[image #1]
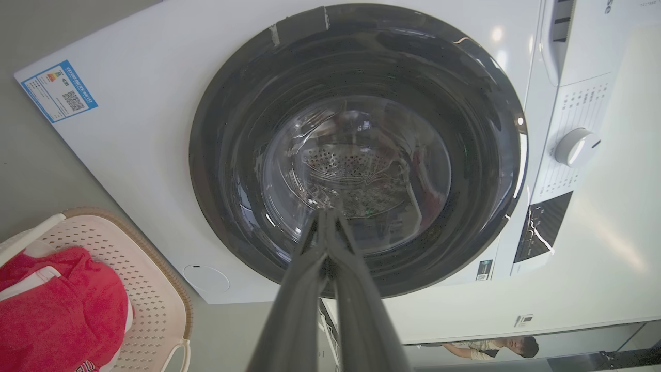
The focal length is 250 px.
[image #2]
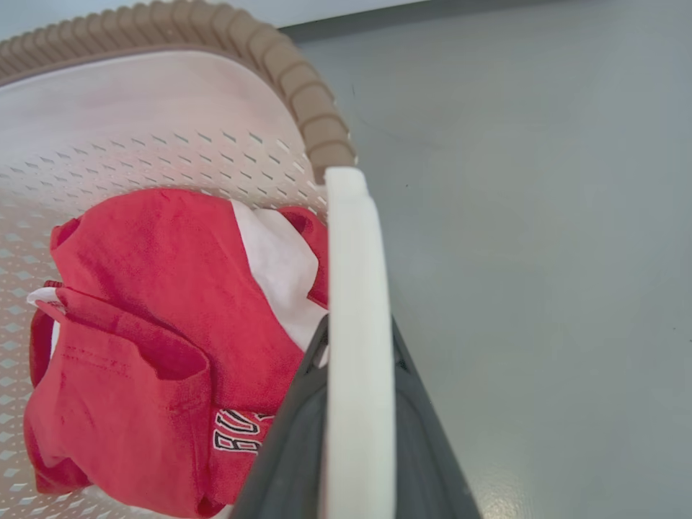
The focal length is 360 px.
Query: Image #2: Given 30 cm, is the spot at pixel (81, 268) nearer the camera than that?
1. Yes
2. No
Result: 1. Yes
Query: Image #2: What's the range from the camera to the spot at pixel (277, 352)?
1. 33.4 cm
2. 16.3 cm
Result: 2. 16.3 cm
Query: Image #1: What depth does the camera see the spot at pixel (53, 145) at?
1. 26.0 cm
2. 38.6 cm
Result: 2. 38.6 cm
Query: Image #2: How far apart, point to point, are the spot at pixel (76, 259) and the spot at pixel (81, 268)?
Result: 0.7 cm
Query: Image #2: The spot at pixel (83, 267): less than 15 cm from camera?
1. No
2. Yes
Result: 1. No
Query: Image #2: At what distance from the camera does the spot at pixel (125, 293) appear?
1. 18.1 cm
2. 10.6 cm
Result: 1. 18.1 cm
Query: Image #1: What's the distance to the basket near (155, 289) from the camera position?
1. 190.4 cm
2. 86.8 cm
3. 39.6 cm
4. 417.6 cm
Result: 3. 39.6 cm
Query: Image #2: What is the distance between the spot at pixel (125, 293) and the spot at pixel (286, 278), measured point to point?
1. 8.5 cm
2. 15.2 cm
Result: 1. 8.5 cm
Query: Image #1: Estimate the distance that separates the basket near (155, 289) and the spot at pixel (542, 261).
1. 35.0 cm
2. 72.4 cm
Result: 2. 72.4 cm
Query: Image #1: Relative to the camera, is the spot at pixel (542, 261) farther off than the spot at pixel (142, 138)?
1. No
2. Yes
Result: 2. Yes
